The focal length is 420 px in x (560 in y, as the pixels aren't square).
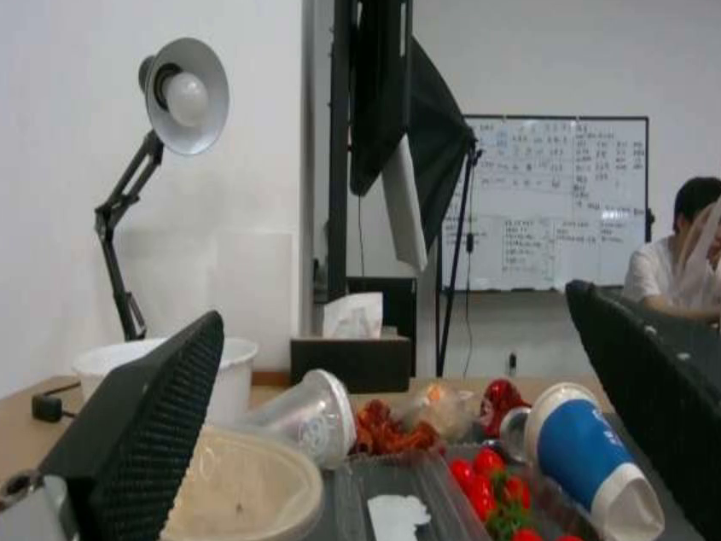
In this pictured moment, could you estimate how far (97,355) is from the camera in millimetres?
536

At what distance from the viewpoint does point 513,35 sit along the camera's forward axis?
8.873 ft

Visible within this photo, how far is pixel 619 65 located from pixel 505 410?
9.448 ft

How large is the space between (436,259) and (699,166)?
1.83m

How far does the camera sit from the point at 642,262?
1.81m

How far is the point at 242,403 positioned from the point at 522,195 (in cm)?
253.0

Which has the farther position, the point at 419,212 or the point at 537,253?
the point at 537,253

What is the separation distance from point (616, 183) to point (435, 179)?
194.3 centimetres

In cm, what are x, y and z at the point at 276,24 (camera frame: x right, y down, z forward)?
(-17.0, -37.6, 84.4)

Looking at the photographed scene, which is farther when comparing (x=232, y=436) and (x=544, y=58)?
(x=544, y=58)

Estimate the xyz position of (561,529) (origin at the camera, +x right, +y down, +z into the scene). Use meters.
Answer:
(0.172, 0.166, 0.350)

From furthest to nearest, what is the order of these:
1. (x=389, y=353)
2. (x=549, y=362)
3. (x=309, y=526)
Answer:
(x=549, y=362)
(x=389, y=353)
(x=309, y=526)

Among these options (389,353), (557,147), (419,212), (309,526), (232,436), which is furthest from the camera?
(557,147)

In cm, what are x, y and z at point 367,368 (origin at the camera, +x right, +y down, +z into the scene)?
(1.3, 13.7, 77.0)

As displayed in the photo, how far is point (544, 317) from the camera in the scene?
3.02 metres

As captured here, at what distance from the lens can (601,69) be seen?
273.0 cm

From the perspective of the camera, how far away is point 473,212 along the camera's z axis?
8.787ft

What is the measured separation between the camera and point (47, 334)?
0.82 m

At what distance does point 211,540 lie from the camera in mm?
230

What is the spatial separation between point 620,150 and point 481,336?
1299mm

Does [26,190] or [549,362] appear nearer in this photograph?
[26,190]

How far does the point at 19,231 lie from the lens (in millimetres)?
809

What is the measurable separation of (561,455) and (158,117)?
58.8cm
